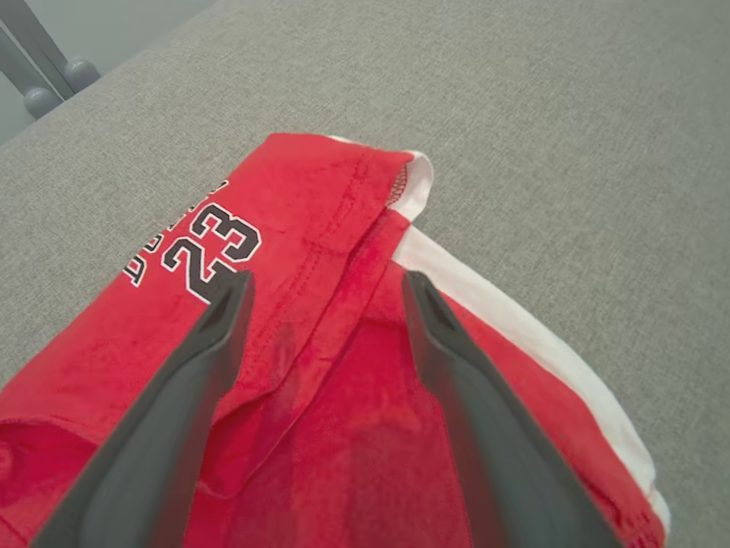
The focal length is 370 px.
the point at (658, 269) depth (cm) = 19
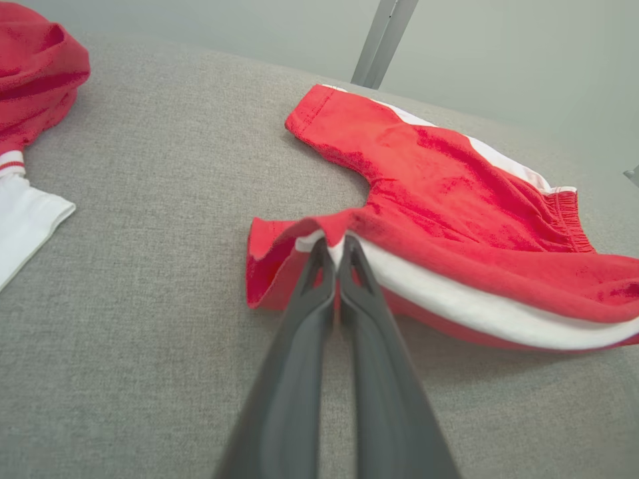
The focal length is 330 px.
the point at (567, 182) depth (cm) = 42
